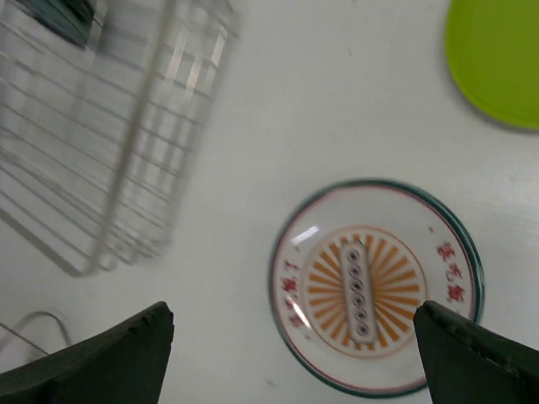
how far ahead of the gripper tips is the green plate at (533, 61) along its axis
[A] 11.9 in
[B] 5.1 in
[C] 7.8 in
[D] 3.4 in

[C]

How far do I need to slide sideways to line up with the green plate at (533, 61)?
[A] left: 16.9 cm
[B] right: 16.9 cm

[B]

